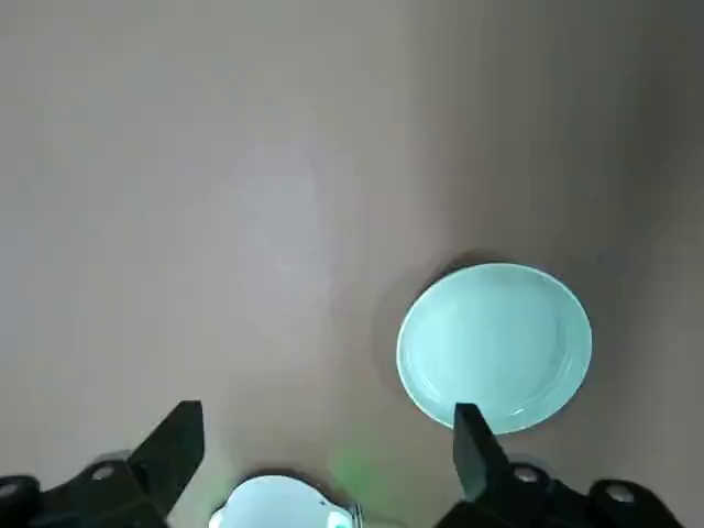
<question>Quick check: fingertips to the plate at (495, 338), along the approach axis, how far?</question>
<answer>That'd be 0.290 m.</answer>
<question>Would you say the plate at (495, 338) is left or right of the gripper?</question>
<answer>Easy: right.</answer>
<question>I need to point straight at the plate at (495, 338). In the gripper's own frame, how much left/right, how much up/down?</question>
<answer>Move the gripper 0.152 m right and 0.058 m down.</answer>
